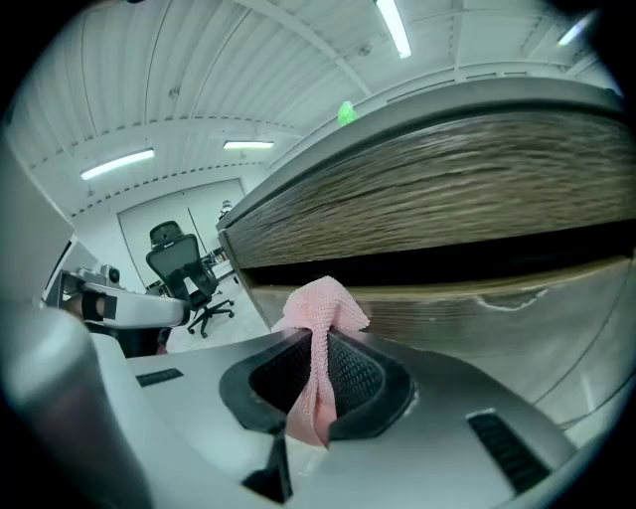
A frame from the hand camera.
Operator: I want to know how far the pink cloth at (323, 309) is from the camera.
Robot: 3.9 inches
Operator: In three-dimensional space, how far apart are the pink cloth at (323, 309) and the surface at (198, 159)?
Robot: 170.1 inches
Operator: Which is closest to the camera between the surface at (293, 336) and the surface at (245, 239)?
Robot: the surface at (293, 336)
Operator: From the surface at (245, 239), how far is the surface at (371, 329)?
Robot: 5.6 inches
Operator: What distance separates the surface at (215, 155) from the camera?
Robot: 110.2 inches
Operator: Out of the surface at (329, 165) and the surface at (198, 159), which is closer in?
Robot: the surface at (329, 165)
